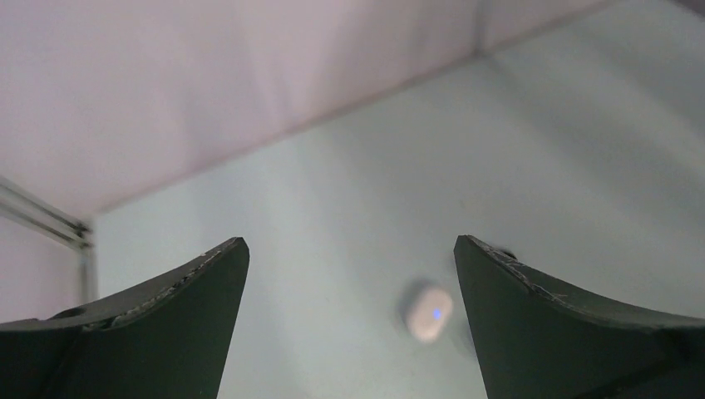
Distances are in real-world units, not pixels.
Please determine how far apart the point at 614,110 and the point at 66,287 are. 87.9 cm.
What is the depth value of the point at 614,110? 55.6 cm.
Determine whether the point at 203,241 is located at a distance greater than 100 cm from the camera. No.
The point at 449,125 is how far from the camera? 58.0 cm.
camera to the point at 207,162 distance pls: 59.2 cm.
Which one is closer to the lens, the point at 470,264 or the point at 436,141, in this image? The point at 470,264.
